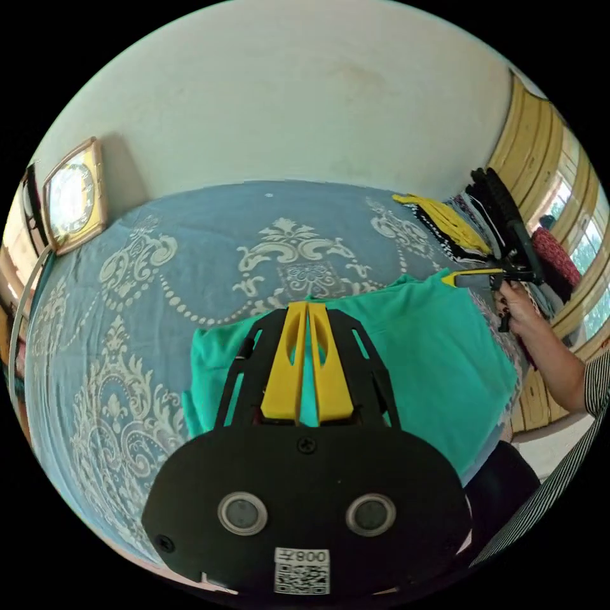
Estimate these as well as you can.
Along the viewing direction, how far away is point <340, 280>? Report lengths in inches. 13.2
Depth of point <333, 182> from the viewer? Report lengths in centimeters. 62.5
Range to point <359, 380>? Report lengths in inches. 2.8
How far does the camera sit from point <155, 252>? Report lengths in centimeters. 30.4
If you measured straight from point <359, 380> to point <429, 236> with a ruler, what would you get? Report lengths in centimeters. 68.9
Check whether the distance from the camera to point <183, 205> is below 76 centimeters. Yes
